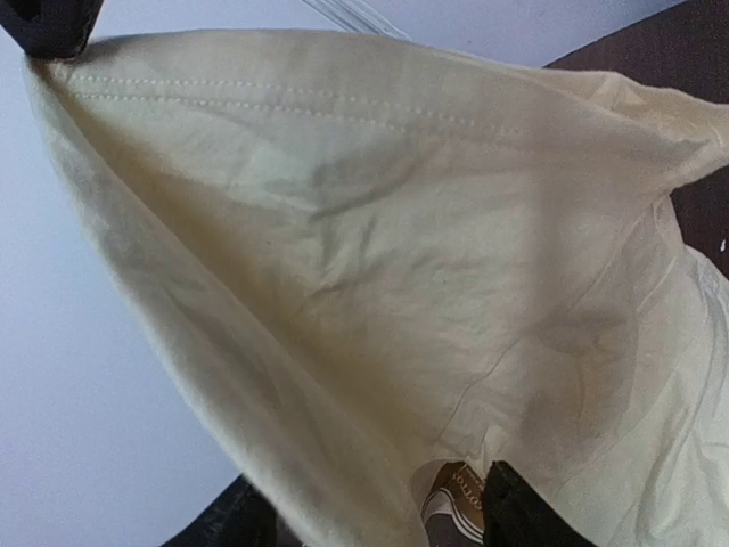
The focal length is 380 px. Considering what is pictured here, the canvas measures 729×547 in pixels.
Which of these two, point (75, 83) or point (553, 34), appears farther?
point (553, 34)

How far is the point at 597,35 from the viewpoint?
42.5 centimetres

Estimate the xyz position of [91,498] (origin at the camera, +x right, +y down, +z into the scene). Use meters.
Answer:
(-0.440, 0.331, 0.419)

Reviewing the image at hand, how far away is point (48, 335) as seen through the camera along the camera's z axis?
413 millimetres

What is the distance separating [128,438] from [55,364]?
0.15 metres

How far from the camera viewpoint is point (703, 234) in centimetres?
19.6

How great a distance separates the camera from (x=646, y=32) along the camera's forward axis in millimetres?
317

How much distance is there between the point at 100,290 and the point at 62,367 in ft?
0.43

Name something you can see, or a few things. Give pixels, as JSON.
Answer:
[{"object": "underwear", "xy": [376, 252]}]

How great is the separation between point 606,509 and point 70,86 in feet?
0.94

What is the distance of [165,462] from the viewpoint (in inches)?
18.92

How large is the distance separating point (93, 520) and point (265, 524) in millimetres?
618

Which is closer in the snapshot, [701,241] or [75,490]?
[701,241]

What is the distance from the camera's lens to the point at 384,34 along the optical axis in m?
0.64

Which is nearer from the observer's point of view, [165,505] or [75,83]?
[75,83]

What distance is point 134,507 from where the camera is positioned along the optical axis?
45.0 centimetres

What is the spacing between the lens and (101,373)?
44.9cm

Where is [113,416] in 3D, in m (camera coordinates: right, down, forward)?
(-0.384, 0.193, 0.451)
